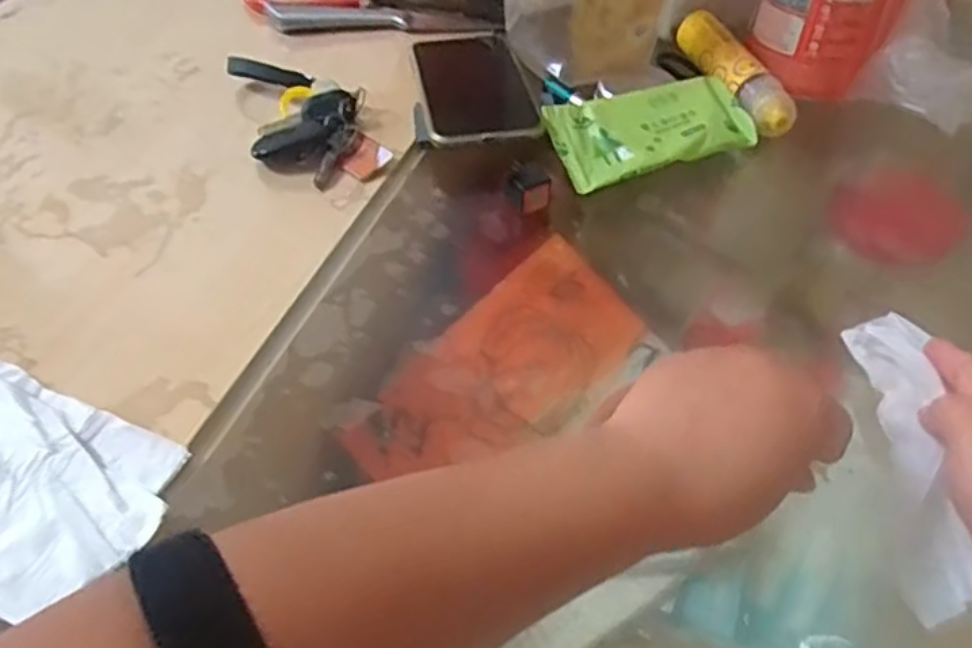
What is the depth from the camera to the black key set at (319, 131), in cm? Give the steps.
Opposite edges: (227, 59), (390, 161)
Real span across the line of sight ≈ 13.5 cm
Apparent span = √((390 − 227)² + (161 − 59)²) = 192 px
Focal length ≈ 760 px
Distance from the camera = focal length × real span ÷ apparent span = 760 × 13.5 ÷ 192 = 53.4 cm
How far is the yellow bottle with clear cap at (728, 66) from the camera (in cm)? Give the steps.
Opposite edges: (683, 18), (790, 129)
Real span across the line of sight ≈ 10.9 cm
Apparent span = √((790 − 683)² + (129 − 18)²) = 154 px
Distance from the camera = focal length × real span ÷ apparent span = 760 × 10.9 ÷ 154 = 53.8 cm
